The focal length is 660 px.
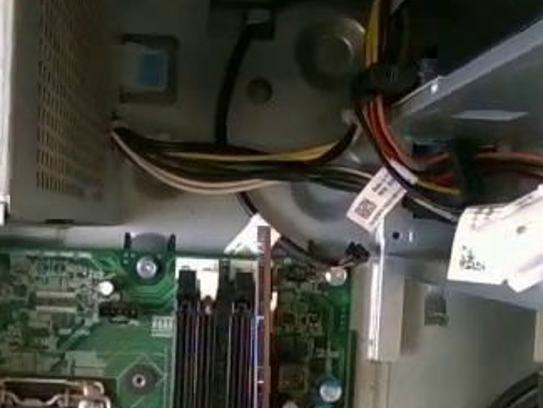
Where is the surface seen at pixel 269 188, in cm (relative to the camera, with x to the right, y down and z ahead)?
(-0.1, -0.6, 26.4)

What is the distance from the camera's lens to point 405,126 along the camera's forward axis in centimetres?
22.5

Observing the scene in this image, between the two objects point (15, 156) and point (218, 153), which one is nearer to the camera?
point (15, 156)

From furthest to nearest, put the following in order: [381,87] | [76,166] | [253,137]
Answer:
[253,137] → [381,87] → [76,166]

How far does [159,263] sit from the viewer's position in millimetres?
249

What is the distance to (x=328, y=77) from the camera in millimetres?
269

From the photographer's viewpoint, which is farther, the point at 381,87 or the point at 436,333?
the point at 436,333

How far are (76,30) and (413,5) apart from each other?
4.00 inches

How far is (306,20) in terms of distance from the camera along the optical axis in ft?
0.879

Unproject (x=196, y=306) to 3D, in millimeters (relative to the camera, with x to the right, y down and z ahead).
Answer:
(-28, 38, 240)

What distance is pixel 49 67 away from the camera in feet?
0.437

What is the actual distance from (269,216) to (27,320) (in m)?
0.102

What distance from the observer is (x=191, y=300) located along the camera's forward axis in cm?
23.8

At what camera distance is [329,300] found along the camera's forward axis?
0.256 metres

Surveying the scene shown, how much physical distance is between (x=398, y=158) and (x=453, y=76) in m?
0.058

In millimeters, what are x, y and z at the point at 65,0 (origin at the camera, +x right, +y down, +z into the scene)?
(-47, -46, 151)

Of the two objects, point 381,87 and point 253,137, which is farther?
point 253,137

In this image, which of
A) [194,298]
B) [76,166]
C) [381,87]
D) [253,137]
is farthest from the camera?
[253,137]

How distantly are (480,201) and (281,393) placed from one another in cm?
10.2

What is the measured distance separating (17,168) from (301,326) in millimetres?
164

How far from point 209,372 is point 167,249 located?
0.050 metres

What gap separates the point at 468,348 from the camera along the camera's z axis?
0.916ft

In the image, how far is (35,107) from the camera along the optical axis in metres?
0.122
